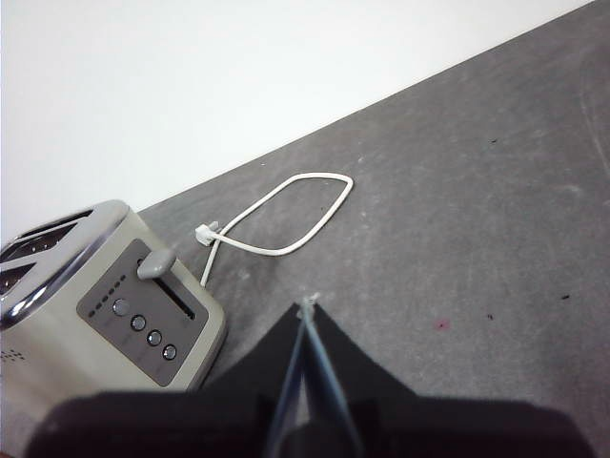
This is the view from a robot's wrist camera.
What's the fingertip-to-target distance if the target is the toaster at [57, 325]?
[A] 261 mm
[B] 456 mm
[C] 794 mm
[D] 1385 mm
A
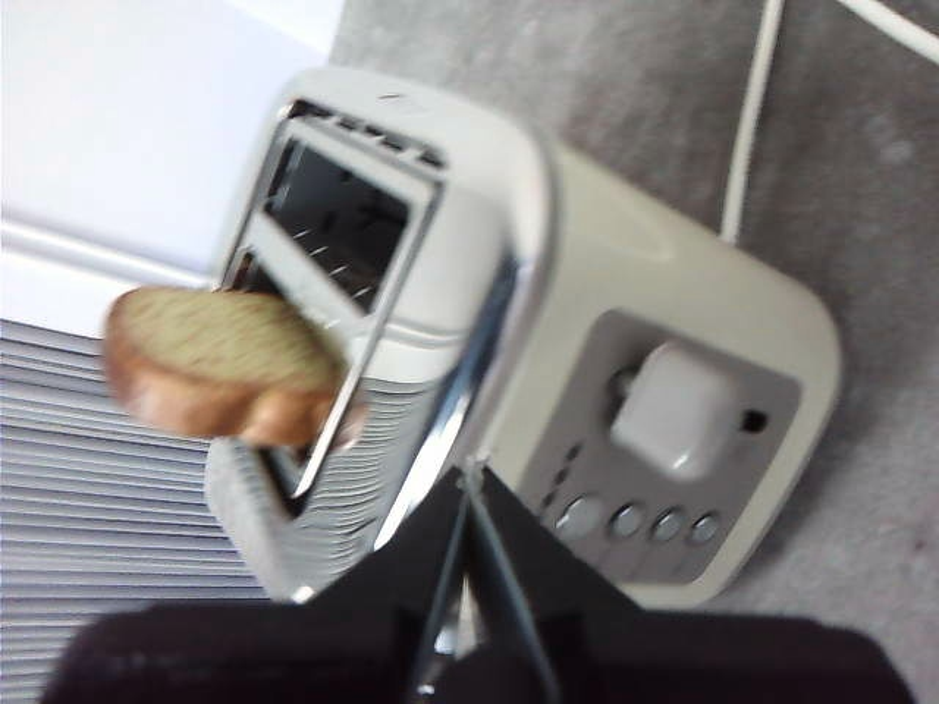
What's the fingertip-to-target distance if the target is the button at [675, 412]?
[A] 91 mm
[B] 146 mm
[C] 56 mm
C
